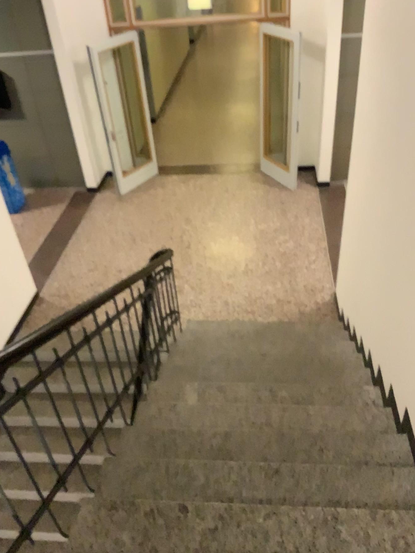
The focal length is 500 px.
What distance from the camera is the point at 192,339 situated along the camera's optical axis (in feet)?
15.6

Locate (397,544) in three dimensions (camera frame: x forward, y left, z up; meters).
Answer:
(1.91, -0.73, -1.03)

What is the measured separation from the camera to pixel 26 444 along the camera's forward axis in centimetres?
195

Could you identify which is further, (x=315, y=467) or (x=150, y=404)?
(x=150, y=404)

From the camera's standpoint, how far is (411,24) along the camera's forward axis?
2473 mm

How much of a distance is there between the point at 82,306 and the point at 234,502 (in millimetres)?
1118

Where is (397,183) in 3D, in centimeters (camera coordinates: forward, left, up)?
(277, -106, 52)

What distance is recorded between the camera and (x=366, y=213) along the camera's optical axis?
11.6ft

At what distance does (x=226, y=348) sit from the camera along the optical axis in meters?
4.42

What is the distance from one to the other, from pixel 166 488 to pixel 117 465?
0.32 m

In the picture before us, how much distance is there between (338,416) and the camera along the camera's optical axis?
3022 mm

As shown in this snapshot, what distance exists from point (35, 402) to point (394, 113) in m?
2.39

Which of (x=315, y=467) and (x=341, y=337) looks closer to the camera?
(x=315, y=467)

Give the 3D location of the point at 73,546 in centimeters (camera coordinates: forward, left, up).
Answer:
(190, 51, -103)

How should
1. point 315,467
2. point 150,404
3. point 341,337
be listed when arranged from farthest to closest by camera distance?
point 341,337 → point 150,404 → point 315,467

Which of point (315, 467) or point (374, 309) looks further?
point (374, 309)

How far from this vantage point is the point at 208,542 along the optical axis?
79.5 inches

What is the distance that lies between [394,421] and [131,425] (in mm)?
1513

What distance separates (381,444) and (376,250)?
4.03 ft

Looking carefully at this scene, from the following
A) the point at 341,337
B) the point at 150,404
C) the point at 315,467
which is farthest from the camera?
the point at 341,337

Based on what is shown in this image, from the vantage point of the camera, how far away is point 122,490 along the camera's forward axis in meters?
2.31

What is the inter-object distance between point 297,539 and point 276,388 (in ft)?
4.97

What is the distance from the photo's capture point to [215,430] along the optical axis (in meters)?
2.89
